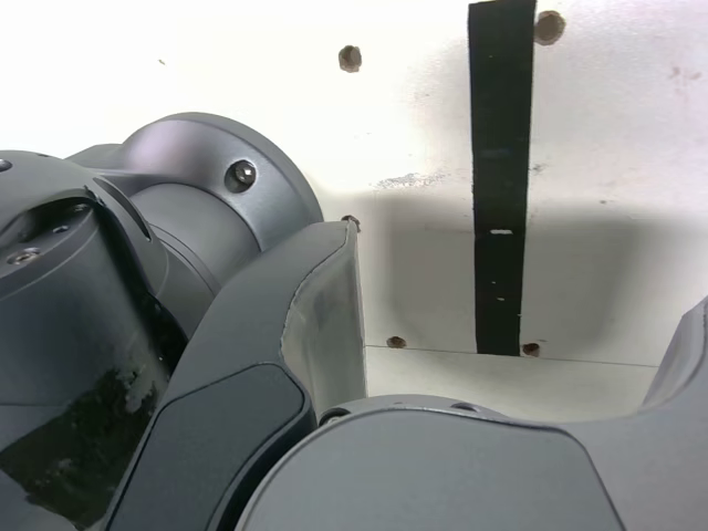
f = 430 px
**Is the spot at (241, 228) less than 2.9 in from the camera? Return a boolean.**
false

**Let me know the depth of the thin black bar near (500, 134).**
approx. 15.3 cm

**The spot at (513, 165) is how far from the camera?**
approx. 15.7 cm

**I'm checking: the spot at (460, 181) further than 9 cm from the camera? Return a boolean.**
true

